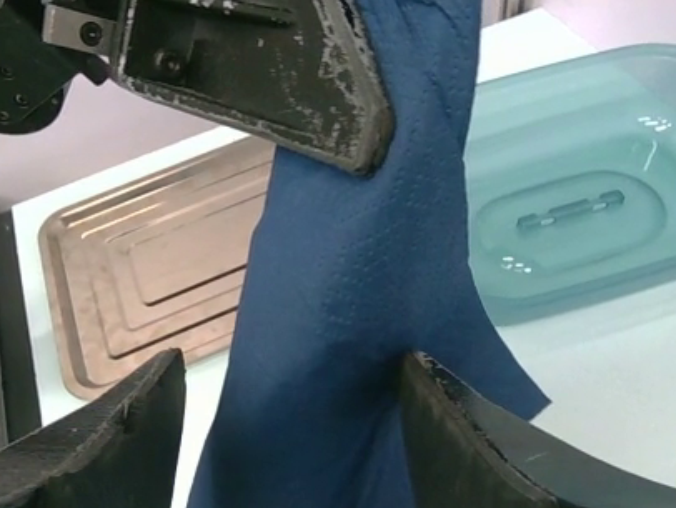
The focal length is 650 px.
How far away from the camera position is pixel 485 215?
0.642 meters

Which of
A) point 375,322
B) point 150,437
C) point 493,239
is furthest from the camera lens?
point 493,239

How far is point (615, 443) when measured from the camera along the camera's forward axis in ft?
1.599

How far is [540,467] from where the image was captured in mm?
83

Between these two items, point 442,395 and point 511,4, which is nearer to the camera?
point 442,395

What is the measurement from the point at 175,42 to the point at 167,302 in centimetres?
48.6

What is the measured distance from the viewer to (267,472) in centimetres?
14.7

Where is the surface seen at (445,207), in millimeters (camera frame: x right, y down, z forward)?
(21, -9, 134)

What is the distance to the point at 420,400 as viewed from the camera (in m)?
0.127

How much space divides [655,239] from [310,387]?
0.544 meters

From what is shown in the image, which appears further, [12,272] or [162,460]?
[12,272]

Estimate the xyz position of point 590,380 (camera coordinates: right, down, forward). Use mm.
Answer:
(199, 101, 523)

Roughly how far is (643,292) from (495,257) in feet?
0.416

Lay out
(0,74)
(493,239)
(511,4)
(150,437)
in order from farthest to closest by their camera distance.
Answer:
1. (511,4)
2. (493,239)
3. (0,74)
4. (150,437)

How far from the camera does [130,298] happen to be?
2.062 ft

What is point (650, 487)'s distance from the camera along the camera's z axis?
0.250 ft

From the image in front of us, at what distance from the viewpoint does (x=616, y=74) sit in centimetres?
69.7

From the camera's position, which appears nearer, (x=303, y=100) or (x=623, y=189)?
(x=303, y=100)

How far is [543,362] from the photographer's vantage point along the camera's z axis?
0.539 meters

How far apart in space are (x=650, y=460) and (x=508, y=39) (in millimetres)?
553

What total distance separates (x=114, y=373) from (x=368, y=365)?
1.601ft

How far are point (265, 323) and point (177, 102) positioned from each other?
5.7 centimetres

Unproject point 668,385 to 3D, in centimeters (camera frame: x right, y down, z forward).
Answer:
(25.5, 10.2, 51.3)
